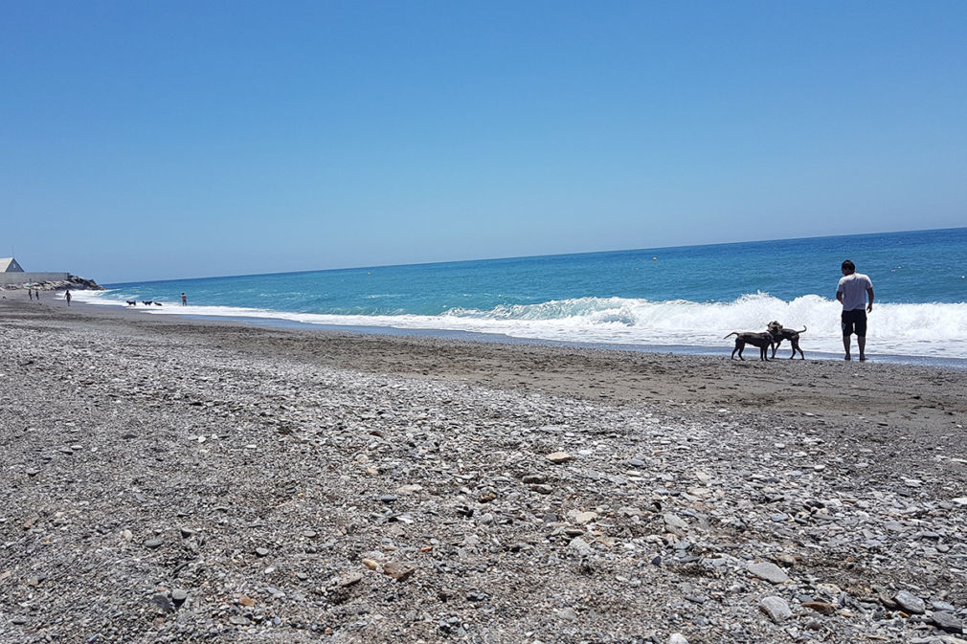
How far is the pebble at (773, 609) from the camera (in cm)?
349.2
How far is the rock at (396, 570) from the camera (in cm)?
385.7
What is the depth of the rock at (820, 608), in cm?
352.0
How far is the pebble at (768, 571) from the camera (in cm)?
388.7
